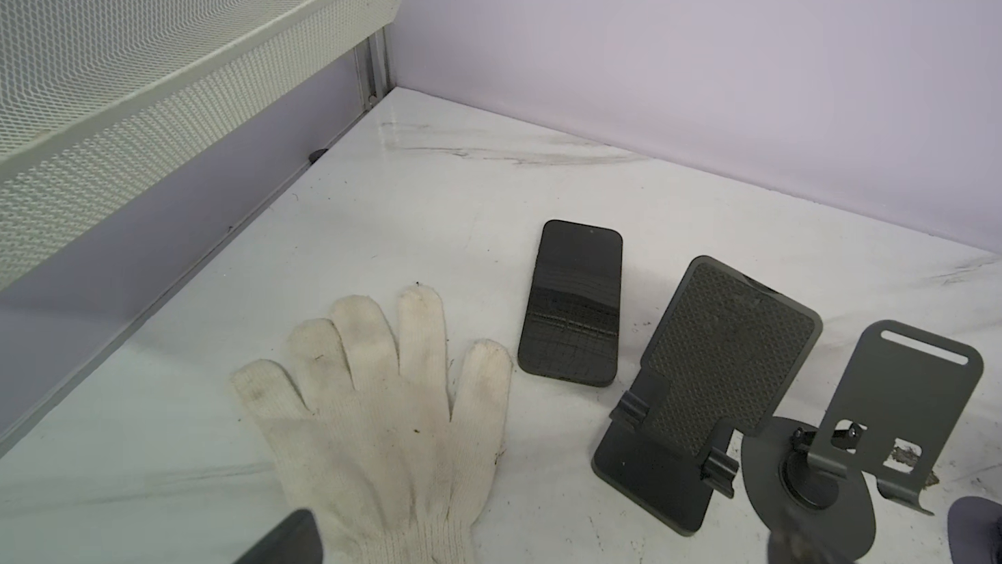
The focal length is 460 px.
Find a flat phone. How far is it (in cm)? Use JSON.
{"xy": [572, 305], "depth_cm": 36.5}
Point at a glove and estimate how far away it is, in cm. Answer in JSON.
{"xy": [381, 441], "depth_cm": 27.3}
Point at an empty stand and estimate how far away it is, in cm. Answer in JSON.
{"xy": [885, 411], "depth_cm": 24.1}
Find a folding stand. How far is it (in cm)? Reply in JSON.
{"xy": [650, 482], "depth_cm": 27.8}
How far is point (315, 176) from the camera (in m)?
0.429
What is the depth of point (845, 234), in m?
0.473
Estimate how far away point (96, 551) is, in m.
0.227
